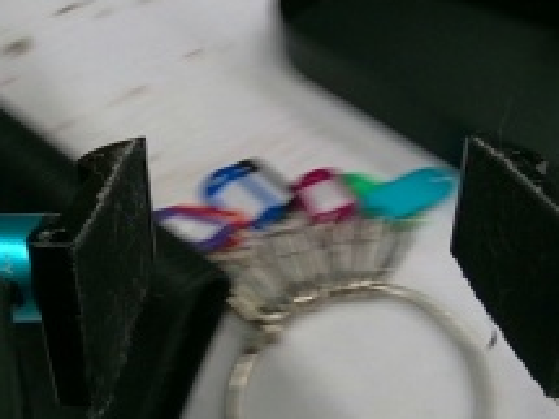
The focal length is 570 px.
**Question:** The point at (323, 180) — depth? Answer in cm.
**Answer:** Approx. 26.4 cm.

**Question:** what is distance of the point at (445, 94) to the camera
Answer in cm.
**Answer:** Approx. 30.7 cm.

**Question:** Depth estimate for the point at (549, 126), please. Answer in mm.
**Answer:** Approx. 277 mm.

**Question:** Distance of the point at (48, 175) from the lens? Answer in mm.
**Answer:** Approx. 169 mm.

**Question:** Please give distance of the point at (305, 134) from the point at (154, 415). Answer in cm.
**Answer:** Approx. 18.9 cm.

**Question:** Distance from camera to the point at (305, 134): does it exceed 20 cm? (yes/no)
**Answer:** Yes.

